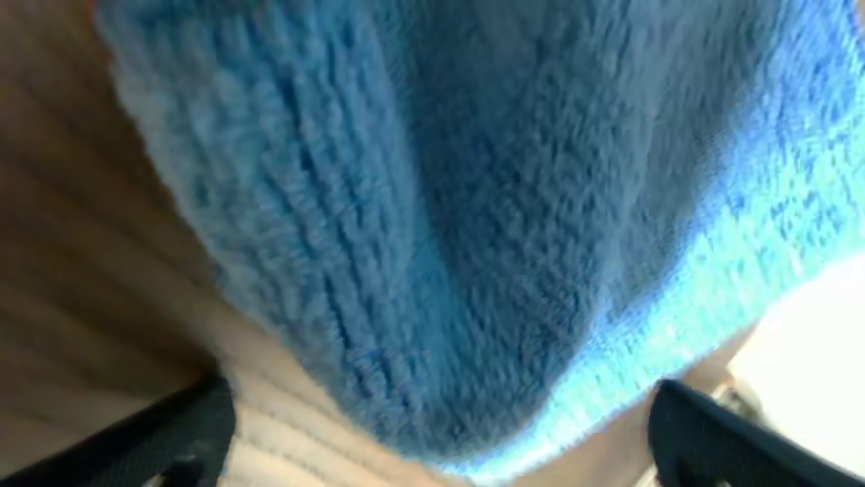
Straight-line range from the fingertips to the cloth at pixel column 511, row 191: 0.05 m.
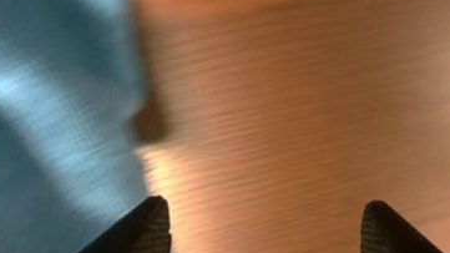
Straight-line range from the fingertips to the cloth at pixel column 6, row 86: 0.12 m.
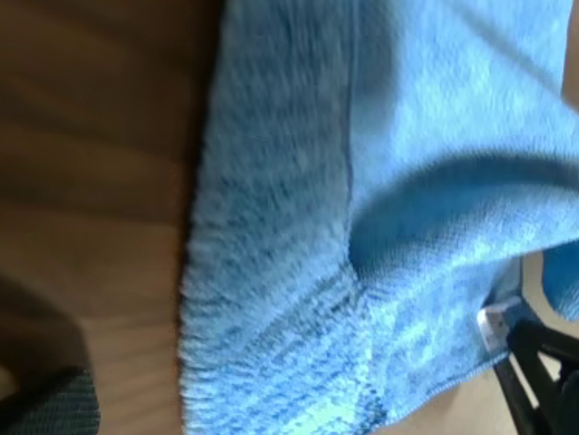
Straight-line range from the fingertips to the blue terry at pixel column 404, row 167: 0.08 m.
